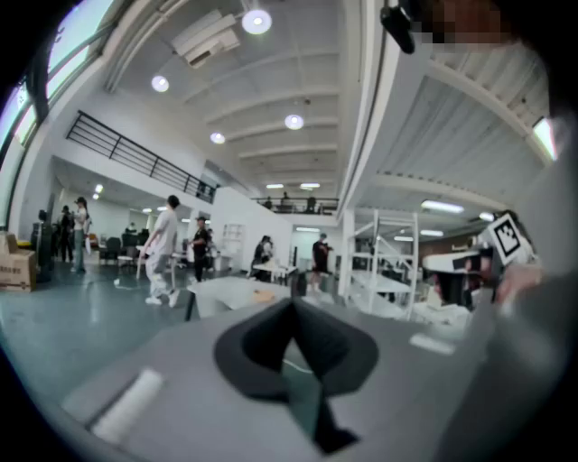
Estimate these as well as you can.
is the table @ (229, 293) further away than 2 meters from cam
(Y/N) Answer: N.
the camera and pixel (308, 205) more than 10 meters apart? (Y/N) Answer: N.
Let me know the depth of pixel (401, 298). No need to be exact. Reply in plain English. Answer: Around 3.1 meters.
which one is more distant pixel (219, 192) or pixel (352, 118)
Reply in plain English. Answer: Pixel (219, 192) is the more distant one.
